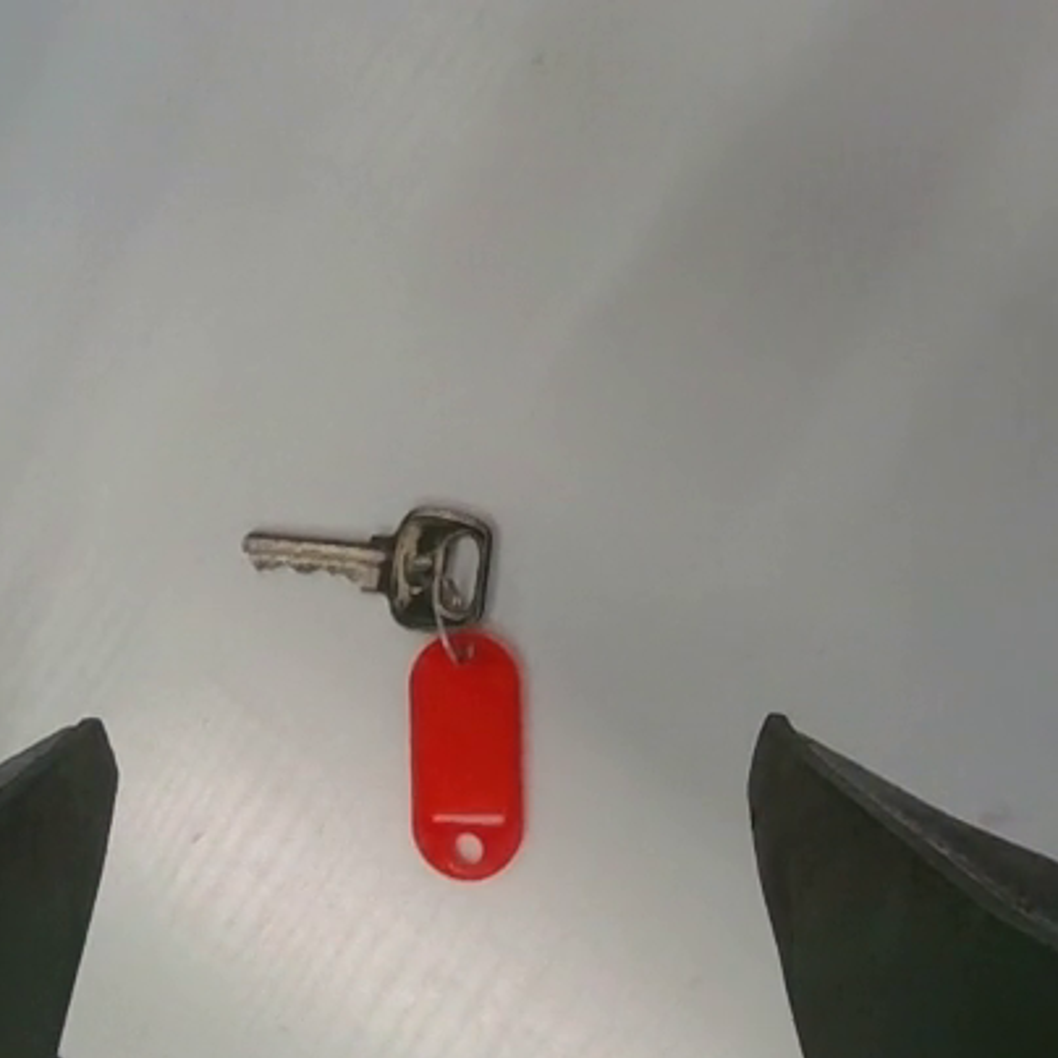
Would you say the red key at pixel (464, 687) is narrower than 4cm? yes
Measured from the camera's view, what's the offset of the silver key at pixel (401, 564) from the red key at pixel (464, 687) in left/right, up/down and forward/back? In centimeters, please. left by 1.3, then up by 2.5, then forward by 0.4
